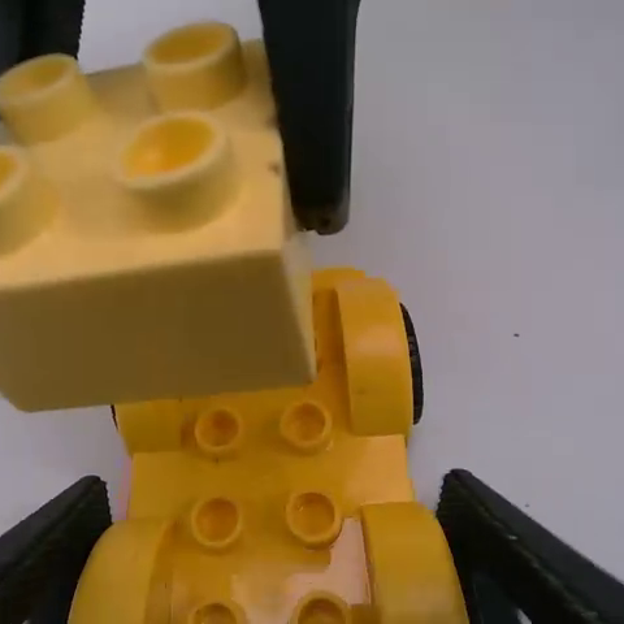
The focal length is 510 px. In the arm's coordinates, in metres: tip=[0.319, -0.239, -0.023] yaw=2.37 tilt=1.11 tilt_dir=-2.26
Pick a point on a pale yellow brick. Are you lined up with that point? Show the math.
Pale yellow brick: at (112, 312)
Spot straight below the gripper: (275, 501)
Gap right in the image ≈ -0.001 m
Gap up in the image ≈ -0.004 m
Image right, in the arm's axes = (cos(yaw), sin(yaw)) = (cos(2.37), sin(2.37)) = (-0.717, 0.697)
Image up, in the arm's axes = (-sin(yaw), cos(yaw)) = (-0.697, -0.717)
Move = gap right × image right + gap up × image up = -0.001 × (-0.717, 0.697) + (-0.004) × (-0.697, -0.717) = (0.004, 0.002) m
New position = tip + move = (0.319, -0.239) + (0.004, 0.002) = (0.323, -0.237) m
Length of the move = √(0.004² + 0.002²) = 0.004 m
Lined up (within 0.02 m)? 0.004 < 0.02, so yes
